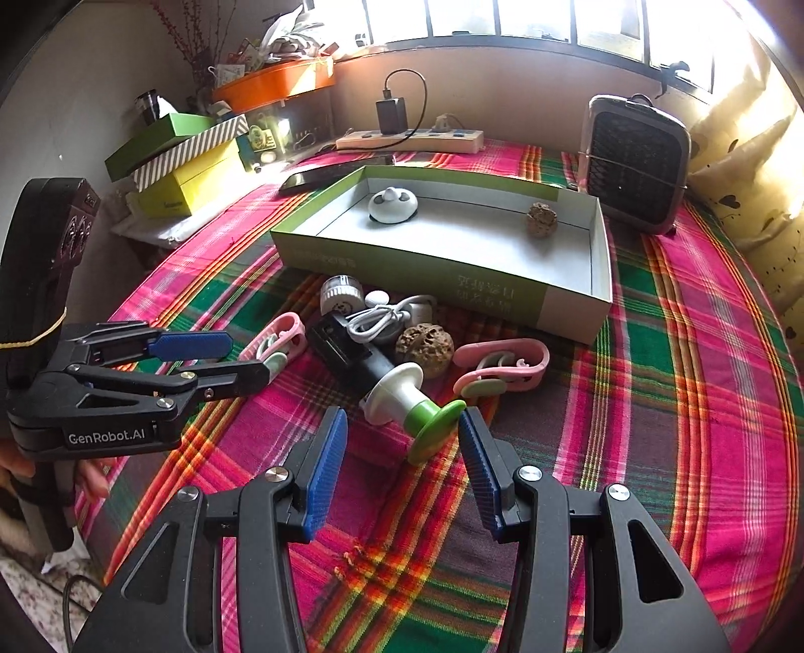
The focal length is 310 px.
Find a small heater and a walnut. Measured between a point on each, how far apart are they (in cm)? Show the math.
Small heater: pixel (633, 163), depth ≈ 19.1 cm
Walnut: pixel (425, 346), depth ≈ 14.6 cm
Offset in the image plane ≈ 26.5 cm
Depth offset = 19.1 − 14.6 = 4.5 cm
Distance = √(offset in the image plane² + depth offset²) = √(26.5² + 4.5²) = 26.9 cm
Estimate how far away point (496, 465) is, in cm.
7.9
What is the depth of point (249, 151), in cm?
55.7
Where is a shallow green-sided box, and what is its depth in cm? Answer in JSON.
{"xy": [412, 268], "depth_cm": 18.0}
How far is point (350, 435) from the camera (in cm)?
14.4
